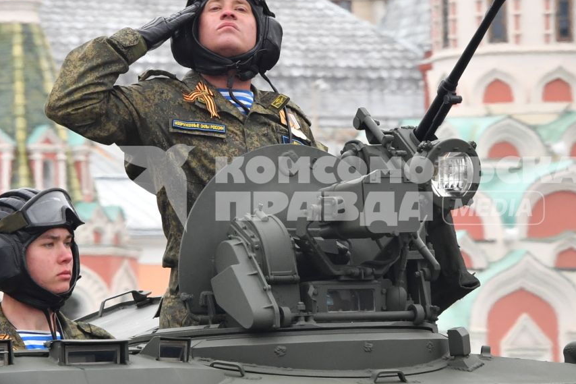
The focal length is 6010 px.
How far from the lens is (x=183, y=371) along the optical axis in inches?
681

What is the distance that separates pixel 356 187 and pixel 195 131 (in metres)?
2.22

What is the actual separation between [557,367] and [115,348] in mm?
2097

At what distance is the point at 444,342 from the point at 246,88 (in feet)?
8.24

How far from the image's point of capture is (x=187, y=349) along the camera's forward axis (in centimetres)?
1782

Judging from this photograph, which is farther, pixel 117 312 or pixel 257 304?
pixel 117 312

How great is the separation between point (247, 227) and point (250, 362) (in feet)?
1.98

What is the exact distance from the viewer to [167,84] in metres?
20.4

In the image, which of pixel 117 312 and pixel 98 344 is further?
pixel 117 312

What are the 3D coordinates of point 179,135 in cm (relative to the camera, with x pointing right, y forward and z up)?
(-37, 2033, 19)

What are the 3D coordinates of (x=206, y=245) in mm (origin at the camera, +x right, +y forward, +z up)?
(-255, 18692, -168)

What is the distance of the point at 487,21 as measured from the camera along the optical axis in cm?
1890

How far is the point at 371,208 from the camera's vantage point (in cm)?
1822

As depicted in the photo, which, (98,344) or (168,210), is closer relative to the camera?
(98,344)

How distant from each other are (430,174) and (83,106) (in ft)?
5.35

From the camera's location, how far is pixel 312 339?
17969mm

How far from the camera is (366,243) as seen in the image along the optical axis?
1836cm

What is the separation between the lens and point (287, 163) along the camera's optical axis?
18.8 meters

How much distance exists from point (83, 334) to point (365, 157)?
1656 mm

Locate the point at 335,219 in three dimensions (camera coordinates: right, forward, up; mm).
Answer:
(144, 18203, -84)

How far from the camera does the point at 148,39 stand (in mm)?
19615
